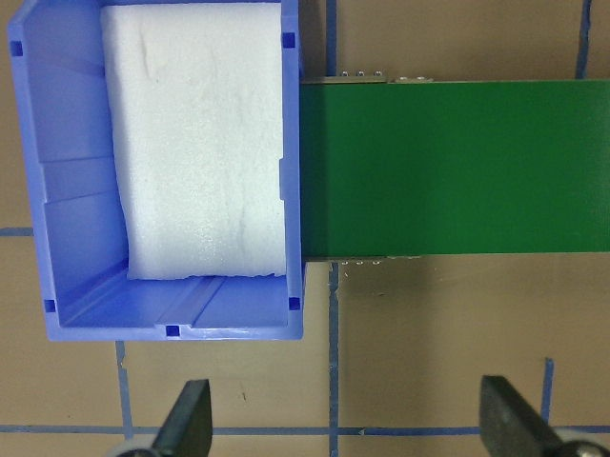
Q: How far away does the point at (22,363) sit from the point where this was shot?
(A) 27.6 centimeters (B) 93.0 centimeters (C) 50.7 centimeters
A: (C) 50.7 centimeters
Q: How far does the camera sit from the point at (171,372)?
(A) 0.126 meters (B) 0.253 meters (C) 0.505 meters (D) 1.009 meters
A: (C) 0.505 meters
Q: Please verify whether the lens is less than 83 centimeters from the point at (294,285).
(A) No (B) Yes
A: (B) Yes
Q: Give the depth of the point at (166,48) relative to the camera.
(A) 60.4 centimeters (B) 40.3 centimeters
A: (B) 40.3 centimeters
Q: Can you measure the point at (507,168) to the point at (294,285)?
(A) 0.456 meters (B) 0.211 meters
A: (B) 0.211 meters
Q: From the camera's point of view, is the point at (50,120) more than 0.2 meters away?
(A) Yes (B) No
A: (A) Yes
